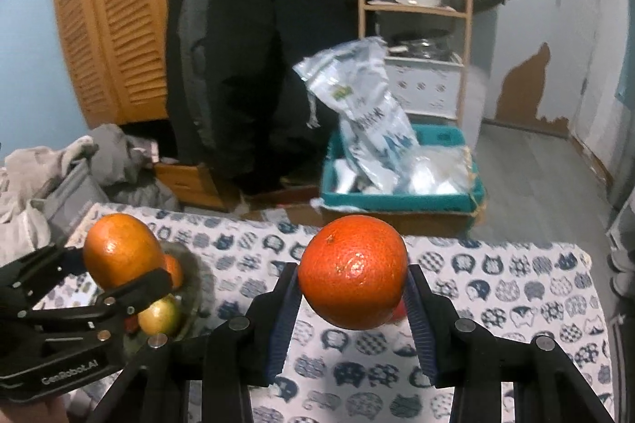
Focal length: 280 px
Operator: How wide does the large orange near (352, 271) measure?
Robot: 0.039 metres
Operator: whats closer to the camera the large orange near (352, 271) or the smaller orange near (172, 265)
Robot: the large orange
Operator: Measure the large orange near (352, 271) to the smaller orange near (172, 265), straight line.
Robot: 0.422 metres
